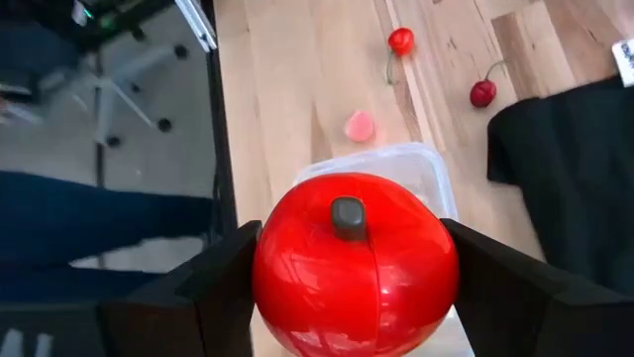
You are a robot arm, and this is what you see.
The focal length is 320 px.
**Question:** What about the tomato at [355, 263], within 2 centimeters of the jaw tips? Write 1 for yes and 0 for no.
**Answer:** 0

